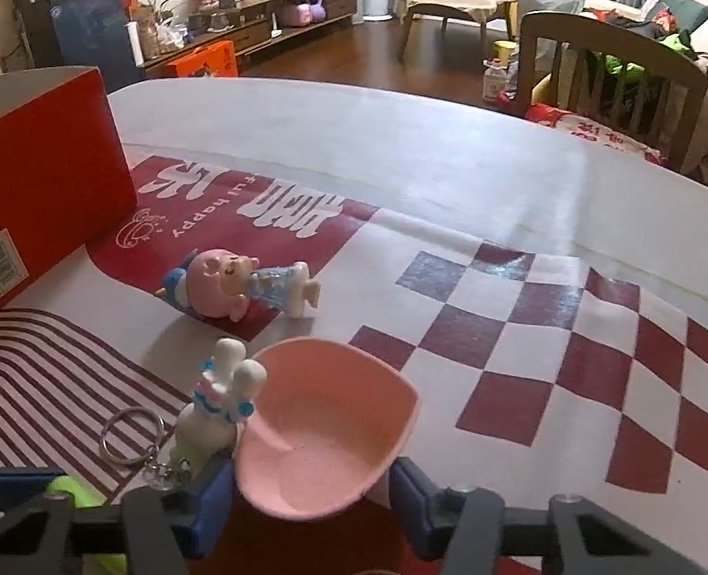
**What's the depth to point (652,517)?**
14.5 centimeters

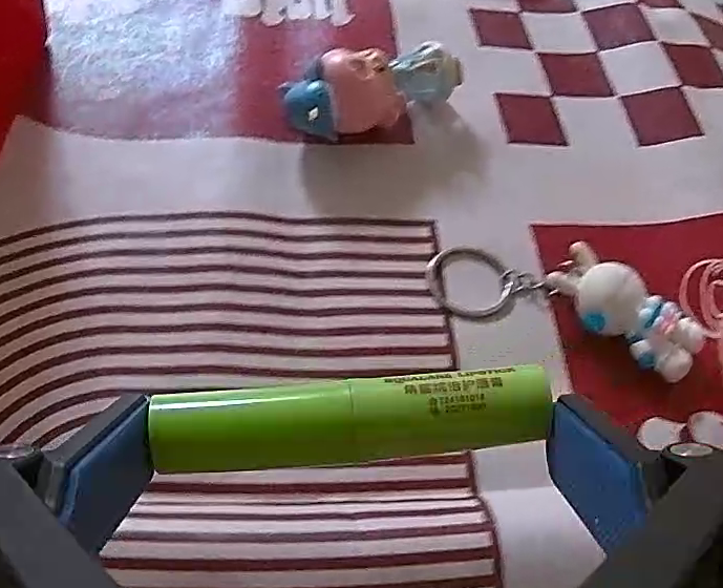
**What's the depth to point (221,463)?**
14.0 centimeters

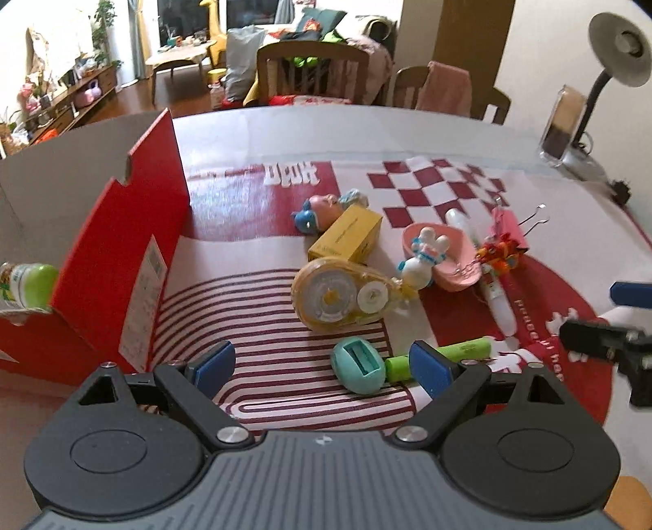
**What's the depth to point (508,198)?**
34.7 centimeters

